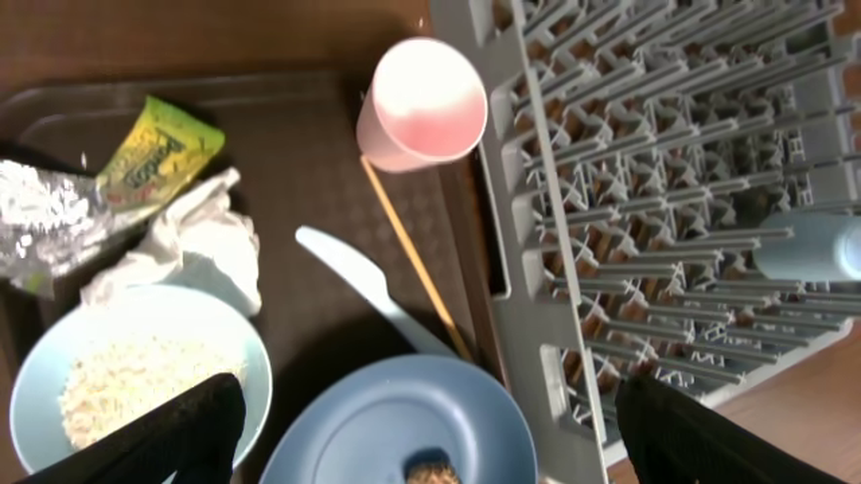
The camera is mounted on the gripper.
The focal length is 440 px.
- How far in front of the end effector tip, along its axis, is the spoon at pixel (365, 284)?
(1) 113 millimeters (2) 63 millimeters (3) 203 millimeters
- 3
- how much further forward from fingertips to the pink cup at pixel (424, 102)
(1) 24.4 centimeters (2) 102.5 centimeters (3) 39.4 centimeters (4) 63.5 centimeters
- 1
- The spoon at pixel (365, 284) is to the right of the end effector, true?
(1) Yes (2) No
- 2
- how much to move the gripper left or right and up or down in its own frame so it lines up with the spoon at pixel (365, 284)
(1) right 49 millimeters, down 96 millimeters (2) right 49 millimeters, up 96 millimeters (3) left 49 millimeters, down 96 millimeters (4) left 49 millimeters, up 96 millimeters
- 3
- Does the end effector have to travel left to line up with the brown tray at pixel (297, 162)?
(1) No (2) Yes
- 2
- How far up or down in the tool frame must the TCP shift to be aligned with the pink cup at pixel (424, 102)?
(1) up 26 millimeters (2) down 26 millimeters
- 1
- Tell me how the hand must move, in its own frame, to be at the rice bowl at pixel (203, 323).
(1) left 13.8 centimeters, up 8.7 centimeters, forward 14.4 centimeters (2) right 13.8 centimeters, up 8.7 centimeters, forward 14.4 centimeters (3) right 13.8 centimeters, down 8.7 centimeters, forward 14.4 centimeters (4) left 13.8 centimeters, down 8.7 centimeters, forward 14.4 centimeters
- 4
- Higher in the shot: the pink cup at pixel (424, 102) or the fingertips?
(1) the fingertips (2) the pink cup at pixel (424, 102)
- 2
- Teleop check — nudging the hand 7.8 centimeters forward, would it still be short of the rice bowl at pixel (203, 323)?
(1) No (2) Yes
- 2
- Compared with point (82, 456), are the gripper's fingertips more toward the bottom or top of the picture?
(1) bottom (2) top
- 2
